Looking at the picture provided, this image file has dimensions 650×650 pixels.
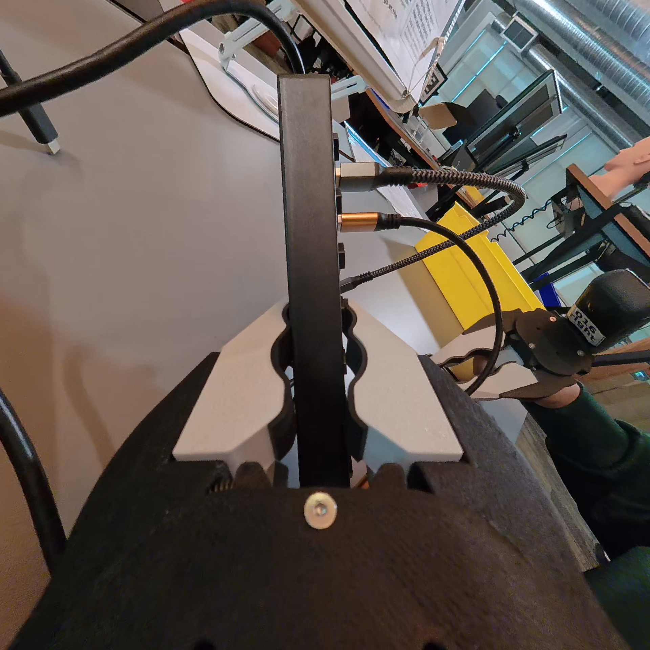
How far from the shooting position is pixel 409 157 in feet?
8.327

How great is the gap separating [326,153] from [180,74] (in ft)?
1.042

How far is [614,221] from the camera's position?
4.350 feet

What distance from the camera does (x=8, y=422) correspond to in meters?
0.087

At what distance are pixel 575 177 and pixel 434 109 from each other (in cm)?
141.3

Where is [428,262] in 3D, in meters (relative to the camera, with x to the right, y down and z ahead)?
(0.199, -0.120, 0.524)

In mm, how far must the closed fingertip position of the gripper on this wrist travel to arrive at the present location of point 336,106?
2858

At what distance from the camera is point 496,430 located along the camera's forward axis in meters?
0.069

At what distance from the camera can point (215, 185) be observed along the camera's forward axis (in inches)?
9.23

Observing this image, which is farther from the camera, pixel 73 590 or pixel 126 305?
pixel 126 305

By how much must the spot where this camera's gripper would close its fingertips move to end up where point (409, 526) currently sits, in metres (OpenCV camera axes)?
(0.015, 0.050, -0.104)

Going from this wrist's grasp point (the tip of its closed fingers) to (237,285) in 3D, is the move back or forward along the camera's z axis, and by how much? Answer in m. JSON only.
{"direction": "forward", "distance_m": 0.040}

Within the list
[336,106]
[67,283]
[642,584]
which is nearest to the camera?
[67,283]

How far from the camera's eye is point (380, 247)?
420 mm

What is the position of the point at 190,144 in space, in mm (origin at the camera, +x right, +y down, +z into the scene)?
(-119, -160, 241)

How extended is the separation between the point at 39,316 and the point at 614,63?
6488mm

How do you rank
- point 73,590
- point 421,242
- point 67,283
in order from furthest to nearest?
point 421,242
point 67,283
point 73,590

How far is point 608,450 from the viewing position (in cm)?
32.4

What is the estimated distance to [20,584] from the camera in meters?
0.079

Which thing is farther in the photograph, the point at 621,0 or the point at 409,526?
the point at 621,0

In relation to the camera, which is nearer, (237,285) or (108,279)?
(108,279)

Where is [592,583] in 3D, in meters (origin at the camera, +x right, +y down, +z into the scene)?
(0.236, 0.227, 0.240)

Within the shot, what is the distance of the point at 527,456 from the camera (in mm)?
2363

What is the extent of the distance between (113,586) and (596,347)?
0.362 metres

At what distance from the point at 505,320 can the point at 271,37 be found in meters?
4.651

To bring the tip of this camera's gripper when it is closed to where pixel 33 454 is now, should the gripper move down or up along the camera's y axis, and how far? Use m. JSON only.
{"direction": "down", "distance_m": 0.057}

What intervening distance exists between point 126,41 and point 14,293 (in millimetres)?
104
